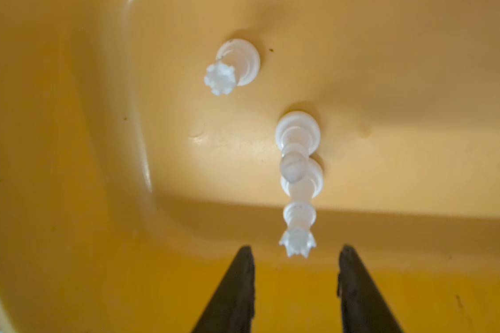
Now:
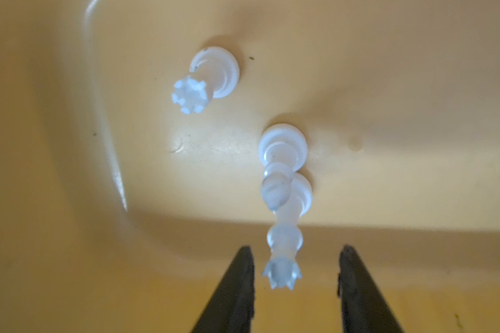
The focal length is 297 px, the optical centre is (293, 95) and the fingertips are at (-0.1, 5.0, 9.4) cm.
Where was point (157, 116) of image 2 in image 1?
[182, 102]
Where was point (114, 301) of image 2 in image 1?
[137, 274]
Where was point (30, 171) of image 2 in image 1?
[71, 148]
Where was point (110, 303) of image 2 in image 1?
[134, 276]
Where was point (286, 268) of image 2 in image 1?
[301, 238]
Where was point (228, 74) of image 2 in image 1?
[250, 63]
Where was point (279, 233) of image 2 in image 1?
[295, 207]
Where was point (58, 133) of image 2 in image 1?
[95, 116]
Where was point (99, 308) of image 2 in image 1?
[125, 280]
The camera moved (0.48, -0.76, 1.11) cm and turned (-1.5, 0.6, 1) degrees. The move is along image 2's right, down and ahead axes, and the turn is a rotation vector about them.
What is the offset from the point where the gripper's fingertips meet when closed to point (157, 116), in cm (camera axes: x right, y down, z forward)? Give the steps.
Same point in image 1: (182, 102)
Lens distortion: small
With the camera's turn undone = (182, 102) rotated by (1.5, -0.6, -1) degrees = (179, 96)
Shift in x = 179 - 157 = 22 px
Pixels from centre = 179 - 293 = -114 px
Depth = (focal length × move right - pixels from centre × move ahead) / shift = (297 × 0.48 - (-114) × 1.11) / 22 = (142.56 - (-126.54)) / 22 = 269.1 / 22 = 12.2 cm
Right of the camera = (x - centre x) × depth / focal length = (157 - 293) × 12.2 / 297 = -5.6 cm
Down from the camera = (y - centre y) × depth / focal length = (116 - 95) × 12.2 / 297 = 0.9 cm
From the fingertips = (right, down, depth) - fingertips = (-5.6, 0.9, 12.2) - (-0.1, 5.0, 9.4) = (-5.5, -4.1, 2.8) cm
Between the fingers? no
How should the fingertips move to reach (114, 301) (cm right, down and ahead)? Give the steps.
Same point in image 1: (137, 274)
Lens distortion: small
With the camera's turn undone = (137, 274) rotated by (1.5, -0.6, -1) degrees = (139, 267)
Shift in y = 267 - 301 = -34 px
Pixels from centre = 267 - 95 = 172 px
Depth = (focal length × move down - pixels from centre × move ahead) / shift = (297 × (-0.76) - 172 × 1.11) / (-34) = (-225.72 - 190.92) / (-34) = -416.64 / (-34) = 12.3 cm
Right of the camera ≈ -7.5 cm
Down from the camera ≈ 8.1 cm
From the fingertips = (right, down, depth) - fingertips = (-7.5, 8.1, 12.3) - (-0.1, 5.0, 9.4) = (-7.4, 3.1, 2.9) cm
Between the fingers? no
